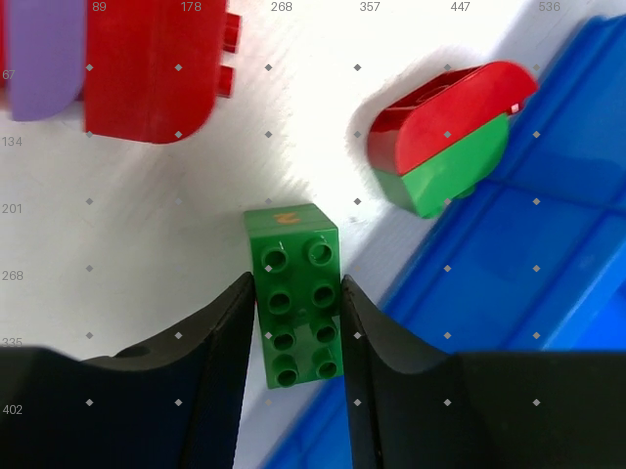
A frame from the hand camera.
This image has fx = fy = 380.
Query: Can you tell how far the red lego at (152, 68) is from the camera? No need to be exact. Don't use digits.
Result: eleven centimetres
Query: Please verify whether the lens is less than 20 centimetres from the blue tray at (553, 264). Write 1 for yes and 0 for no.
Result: 1
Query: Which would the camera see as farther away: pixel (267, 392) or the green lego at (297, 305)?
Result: pixel (267, 392)
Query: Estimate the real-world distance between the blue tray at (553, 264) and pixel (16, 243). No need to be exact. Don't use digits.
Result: nineteen centimetres
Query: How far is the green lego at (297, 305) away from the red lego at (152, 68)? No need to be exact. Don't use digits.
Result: nine centimetres
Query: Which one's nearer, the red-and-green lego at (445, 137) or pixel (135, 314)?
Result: the red-and-green lego at (445, 137)
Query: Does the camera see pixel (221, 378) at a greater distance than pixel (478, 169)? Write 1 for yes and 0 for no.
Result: 0
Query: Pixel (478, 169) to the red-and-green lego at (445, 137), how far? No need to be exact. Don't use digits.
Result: two centimetres
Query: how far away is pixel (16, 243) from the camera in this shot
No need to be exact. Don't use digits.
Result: fifteen centimetres
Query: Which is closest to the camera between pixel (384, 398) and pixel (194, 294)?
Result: pixel (384, 398)
